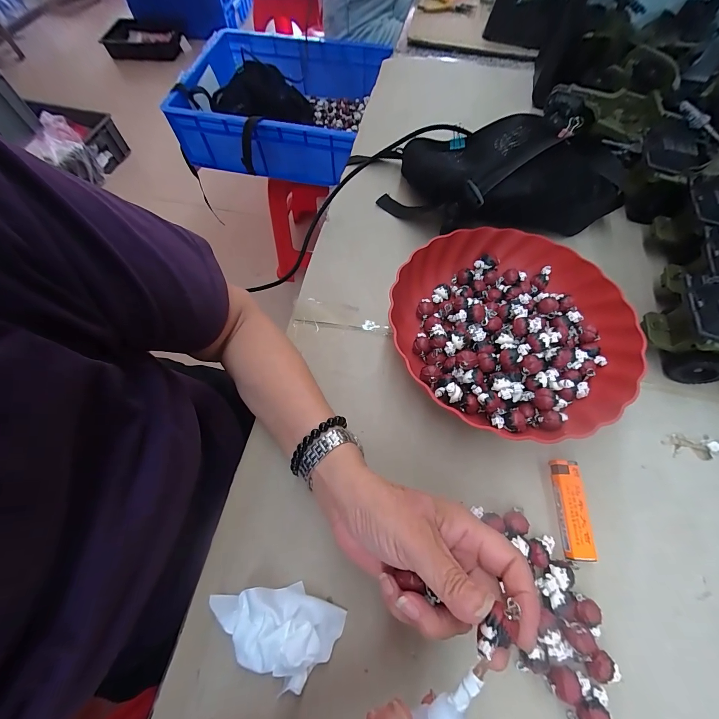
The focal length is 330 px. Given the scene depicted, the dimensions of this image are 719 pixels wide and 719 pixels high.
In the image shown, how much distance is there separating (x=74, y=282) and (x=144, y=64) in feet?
8.03

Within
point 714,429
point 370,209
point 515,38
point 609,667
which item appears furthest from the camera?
point 515,38

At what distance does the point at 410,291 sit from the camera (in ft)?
1.21

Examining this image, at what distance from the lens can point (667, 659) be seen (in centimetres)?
25.8

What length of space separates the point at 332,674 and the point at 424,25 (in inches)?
43.58

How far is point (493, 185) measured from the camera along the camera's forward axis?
0.36 metres

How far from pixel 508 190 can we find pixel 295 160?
62.3cm

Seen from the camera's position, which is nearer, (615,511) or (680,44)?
(615,511)

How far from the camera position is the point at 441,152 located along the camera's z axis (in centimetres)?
43.0

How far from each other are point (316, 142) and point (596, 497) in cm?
82.6

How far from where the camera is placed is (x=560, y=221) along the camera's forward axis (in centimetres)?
41.3

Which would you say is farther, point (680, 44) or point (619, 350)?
point (680, 44)

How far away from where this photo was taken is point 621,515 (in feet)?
0.99

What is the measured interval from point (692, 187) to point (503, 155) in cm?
22.2

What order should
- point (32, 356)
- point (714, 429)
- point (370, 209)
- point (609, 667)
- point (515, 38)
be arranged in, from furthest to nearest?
point (515, 38) > point (370, 209) > point (714, 429) > point (609, 667) > point (32, 356)

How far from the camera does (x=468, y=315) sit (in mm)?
345

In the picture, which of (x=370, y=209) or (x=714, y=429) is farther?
(x=370, y=209)

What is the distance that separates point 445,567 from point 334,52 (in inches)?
44.60

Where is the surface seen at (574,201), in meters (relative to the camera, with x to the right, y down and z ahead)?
(0.260, -0.190, 0.392)

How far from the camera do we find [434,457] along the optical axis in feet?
1.03

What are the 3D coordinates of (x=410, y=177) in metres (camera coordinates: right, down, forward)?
(0.072, -0.260, 0.465)

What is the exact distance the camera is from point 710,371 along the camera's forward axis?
32.8 cm

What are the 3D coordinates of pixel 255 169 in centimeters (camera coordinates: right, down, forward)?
(-26.2, -47.7, 81.7)
